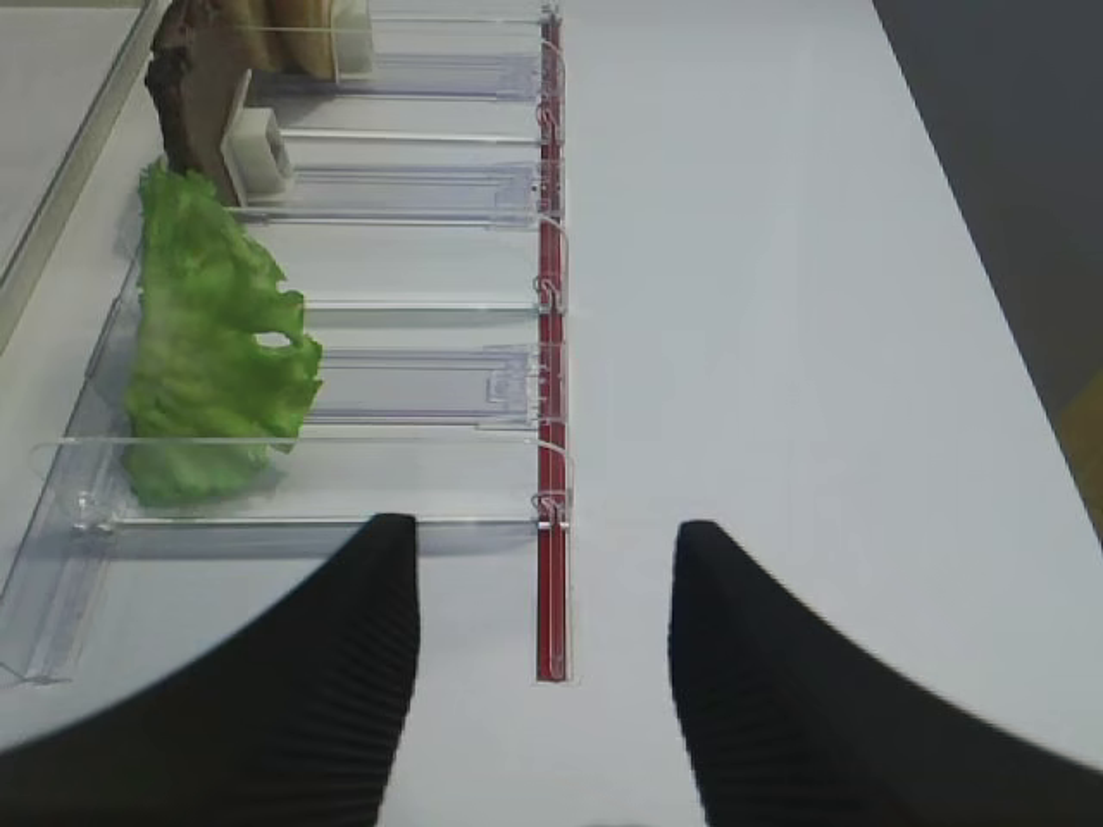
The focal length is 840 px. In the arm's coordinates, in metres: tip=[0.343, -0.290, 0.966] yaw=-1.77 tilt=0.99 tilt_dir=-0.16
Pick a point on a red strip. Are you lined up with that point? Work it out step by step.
Red strip: pixel (552, 433)
Where the gripper would land if lowered straight down: (578, 783)
Offset right in the picture ≈ -0.008 m
Offset up in the picture ≈ 0.127 m
Picture right, in the arm's axes = (cos(yaw), sin(yaw)) = (cos(-1.77), sin(-1.77)) = (-0.198, -0.980)
Picture up, in the arm's axes = (-sin(yaw), cos(yaw)) = (0.980, -0.198)
Move = offset right · picture right + offset up · picture up = -0.008 · (-0.198, -0.980) + 0.127 · (0.980, -0.198) = (0.126, -0.017) m
Goal = tip + move = (0.343, -0.290) + (0.126, -0.017) = (0.469, -0.307) m
Distance to move = √(0.126² + (-0.017)²) = 0.127 m
Lined up (within 0.02 m)? 0.127 ≥ 0.02, so no
